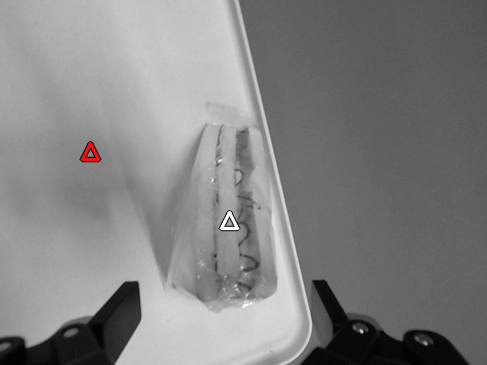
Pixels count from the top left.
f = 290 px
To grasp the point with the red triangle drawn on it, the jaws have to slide left.
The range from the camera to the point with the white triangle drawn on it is 0.20 m.
